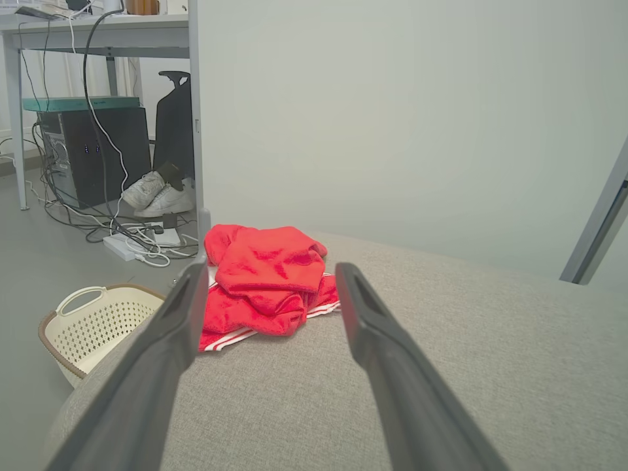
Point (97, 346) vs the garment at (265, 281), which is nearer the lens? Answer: The garment at (265, 281) is closer to the camera.
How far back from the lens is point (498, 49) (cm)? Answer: About 67 cm from the camera.
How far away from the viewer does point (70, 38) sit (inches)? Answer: 39 in from the camera.
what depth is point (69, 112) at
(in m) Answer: Somewhere near 1.35 m.
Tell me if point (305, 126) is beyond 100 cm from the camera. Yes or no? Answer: no
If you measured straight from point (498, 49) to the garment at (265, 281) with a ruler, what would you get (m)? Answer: It comes to 0.67 m.
